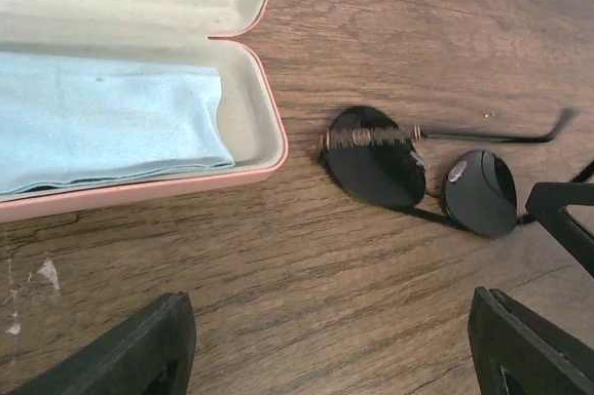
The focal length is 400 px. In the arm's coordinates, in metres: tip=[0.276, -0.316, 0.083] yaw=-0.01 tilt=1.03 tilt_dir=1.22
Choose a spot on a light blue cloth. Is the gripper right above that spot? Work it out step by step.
Light blue cloth: at (82, 121)
Going straight down, the gripper lands at: (239, 343)
Gap right in the picture ~ -0.071 m
Gap up in the picture ~ 0.072 m
Picture right, in the arm's axes = (cos(yaw), sin(yaw)) = (cos(-0.01), sin(-0.01)) = (1.000, -0.010)
Picture up, in the arm's axes = (-sin(yaw), cos(yaw)) = (0.010, 1.000)
Move = gap right * picture right + gap up * picture up = -0.071 * (1.000, -0.010) + 0.072 * (0.010, 1.000) = (-0.070, 0.073) m
New position = tip + move = (0.276, -0.316) + (-0.070, 0.073) = (0.206, -0.243) m
Distance to move = sqrt((-0.070)**2 + 0.073**2) = 0.101 m
Lined up (within 0.02 m)? 0.101 >= 0.02, so no
